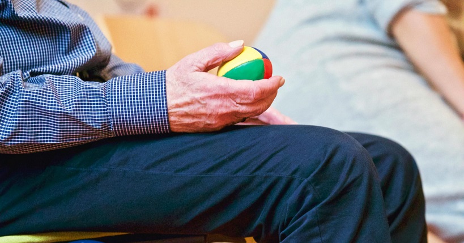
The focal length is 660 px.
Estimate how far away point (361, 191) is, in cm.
81.4
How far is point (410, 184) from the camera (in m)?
1.010
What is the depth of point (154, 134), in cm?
89.4
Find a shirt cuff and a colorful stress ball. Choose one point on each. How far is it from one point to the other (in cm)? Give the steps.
Shirt cuff: at (139, 103), depth ≈ 86.1 cm
Colorful stress ball: at (247, 65), depth ≈ 89.0 cm
Offset across the image ≈ 15.2 cm
Depth offset = 89.0 − 86.1 = 2.9 cm
Distance = √(offset across the image² + depth offset²) = √(15.2² + 2.9²) = 15.5 cm
